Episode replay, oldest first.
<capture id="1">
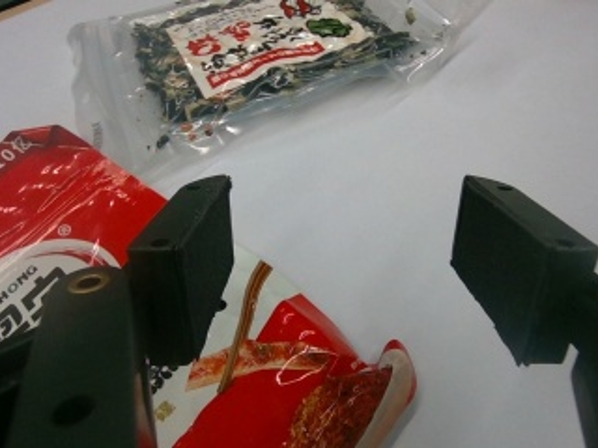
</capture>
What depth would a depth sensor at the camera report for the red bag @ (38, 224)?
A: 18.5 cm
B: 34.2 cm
A
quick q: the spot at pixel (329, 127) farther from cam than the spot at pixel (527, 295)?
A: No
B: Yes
B
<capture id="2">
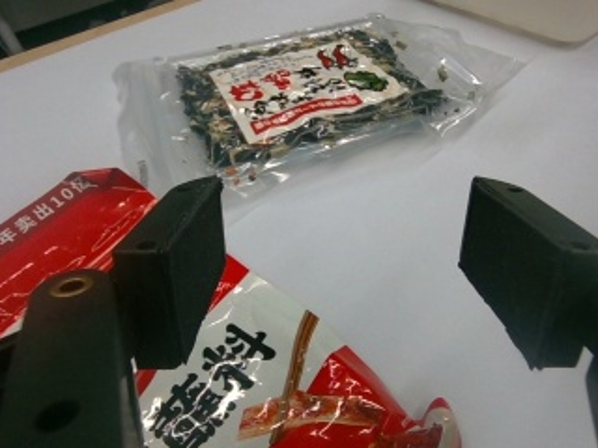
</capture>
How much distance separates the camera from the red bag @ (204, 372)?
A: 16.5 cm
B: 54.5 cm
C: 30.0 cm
A
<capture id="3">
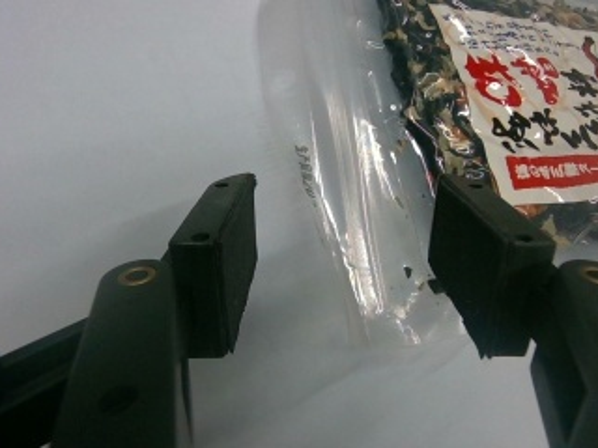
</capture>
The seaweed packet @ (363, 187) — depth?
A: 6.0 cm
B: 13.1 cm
B
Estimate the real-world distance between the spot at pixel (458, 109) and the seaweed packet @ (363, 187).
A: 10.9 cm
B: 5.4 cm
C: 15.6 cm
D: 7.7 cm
B
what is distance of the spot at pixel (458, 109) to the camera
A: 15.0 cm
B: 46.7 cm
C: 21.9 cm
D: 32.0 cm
A
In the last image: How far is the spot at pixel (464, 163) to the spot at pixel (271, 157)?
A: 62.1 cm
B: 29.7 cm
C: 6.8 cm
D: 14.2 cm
C
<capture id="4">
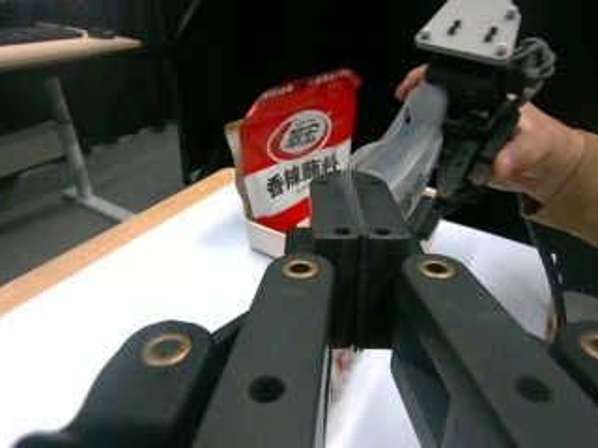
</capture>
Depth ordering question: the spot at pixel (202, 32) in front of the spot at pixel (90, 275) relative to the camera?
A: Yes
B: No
B
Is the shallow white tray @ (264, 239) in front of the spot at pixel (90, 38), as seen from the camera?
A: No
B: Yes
B
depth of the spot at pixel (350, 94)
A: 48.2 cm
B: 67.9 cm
A
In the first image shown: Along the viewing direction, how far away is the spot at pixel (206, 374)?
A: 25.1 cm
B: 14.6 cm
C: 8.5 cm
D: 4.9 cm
B
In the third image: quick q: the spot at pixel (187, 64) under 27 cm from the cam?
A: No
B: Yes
B
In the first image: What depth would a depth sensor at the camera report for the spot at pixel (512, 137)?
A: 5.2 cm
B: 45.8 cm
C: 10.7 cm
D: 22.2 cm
D
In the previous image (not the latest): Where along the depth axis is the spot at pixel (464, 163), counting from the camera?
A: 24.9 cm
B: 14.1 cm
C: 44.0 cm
B
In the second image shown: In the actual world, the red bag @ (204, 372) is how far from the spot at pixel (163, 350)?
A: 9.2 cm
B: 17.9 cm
A
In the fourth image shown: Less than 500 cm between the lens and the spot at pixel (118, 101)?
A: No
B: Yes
B
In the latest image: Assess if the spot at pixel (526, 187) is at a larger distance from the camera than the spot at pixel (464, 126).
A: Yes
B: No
A
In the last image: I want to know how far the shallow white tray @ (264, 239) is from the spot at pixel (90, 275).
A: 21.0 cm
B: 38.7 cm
A
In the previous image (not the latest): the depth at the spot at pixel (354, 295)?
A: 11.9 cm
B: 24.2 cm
A
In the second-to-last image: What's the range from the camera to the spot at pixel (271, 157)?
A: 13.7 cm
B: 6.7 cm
A
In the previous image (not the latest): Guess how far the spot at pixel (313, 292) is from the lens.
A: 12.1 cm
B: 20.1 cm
A
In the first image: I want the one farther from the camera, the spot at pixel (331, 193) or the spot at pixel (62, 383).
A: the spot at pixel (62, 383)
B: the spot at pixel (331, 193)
B
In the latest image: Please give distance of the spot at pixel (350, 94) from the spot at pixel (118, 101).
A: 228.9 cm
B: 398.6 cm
A
